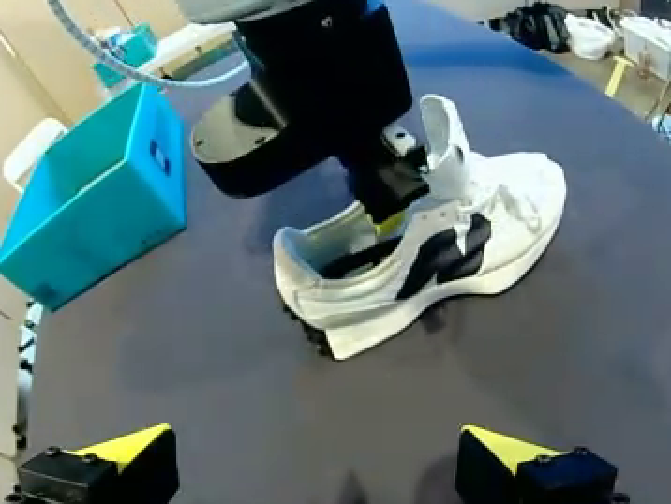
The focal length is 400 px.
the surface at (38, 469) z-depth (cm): 5.7
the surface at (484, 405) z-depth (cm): 28.0
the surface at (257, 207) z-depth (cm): 51.3
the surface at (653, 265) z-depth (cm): 29.5
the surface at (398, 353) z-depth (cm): 33.2
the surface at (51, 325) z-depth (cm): 52.1
